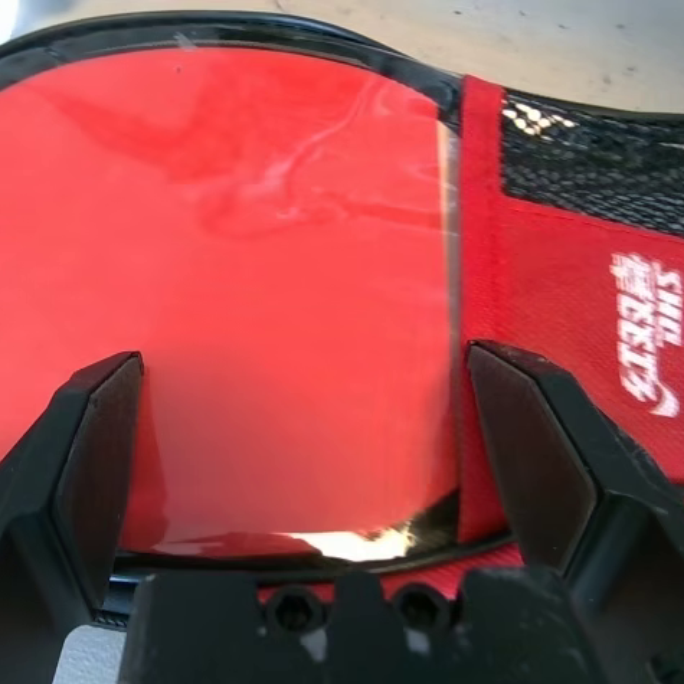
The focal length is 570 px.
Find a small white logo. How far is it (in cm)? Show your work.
Pixel: (647, 330)
Opposite edges: (617, 337), (682, 332)
Span in the image = sqrt((682 - 617)^2 + (337 - 332)^2) = 65 px
True span: about 1.4 cm
Depth = focal length * true span / span in the image = 570 * 1.4 / 65 = 12.3 cm
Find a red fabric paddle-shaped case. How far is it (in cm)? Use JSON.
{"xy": [612, 216], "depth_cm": 14.3}
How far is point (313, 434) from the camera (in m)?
0.119
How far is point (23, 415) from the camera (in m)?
0.121
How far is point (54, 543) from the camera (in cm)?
7.7
